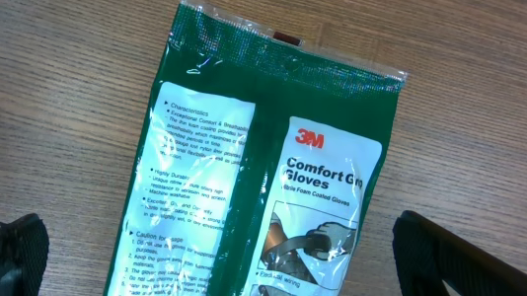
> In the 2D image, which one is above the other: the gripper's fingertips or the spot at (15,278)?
The gripper's fingertips
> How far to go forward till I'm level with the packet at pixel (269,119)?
83 mm
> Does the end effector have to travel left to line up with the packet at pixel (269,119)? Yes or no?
No
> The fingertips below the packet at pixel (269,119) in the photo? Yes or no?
Yes
